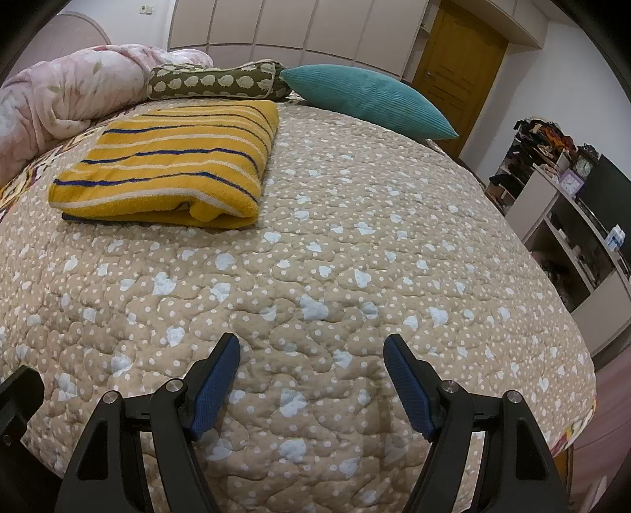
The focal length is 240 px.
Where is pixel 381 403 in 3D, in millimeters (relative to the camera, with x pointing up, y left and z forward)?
(-72, -39, 115)

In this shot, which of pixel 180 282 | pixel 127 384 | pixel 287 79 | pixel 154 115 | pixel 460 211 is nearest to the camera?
pixel 127 384

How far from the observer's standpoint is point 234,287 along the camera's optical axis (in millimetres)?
141

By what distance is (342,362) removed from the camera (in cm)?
12.7

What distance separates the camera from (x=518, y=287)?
0.21 metres

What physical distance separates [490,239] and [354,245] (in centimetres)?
22.2

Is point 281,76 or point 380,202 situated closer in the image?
point 380,202

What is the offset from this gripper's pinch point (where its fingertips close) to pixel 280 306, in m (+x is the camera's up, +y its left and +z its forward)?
(0.017, 0.019, 0.011)

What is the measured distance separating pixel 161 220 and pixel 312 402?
0.541 feet

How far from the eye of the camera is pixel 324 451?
95mm

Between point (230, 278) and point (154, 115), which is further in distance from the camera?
point (154, 115)

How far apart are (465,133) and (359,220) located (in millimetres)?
3211

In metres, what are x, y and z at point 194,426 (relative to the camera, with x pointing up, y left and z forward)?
(-0.049, 0.037, 0.059)

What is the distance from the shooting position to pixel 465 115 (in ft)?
6.58

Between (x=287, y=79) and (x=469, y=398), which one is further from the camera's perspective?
(x=287, y=79)

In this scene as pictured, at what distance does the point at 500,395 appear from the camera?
0.403ft

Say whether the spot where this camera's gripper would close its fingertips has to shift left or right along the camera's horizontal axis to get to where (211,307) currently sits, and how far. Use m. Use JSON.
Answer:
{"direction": "left", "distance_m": 0.058}

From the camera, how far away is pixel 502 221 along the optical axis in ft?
1.09

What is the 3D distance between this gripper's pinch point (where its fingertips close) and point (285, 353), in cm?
1.7

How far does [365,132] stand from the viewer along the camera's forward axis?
0.41m

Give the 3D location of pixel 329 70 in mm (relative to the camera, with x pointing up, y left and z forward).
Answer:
(451, -40, 400)

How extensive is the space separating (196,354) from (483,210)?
434 mm

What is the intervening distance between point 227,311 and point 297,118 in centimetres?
43.4

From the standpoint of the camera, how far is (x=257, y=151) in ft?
0.62

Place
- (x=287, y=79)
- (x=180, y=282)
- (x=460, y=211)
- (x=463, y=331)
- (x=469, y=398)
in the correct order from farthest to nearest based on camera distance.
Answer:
(x=287, y=79)
(x=460, y=211)
(x=463, y=331)
(x=180, y=282)
(x=469, y=398)

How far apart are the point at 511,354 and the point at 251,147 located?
289 mm

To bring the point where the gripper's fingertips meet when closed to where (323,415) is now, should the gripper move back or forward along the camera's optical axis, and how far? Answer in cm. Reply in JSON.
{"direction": "back", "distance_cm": 2.2}
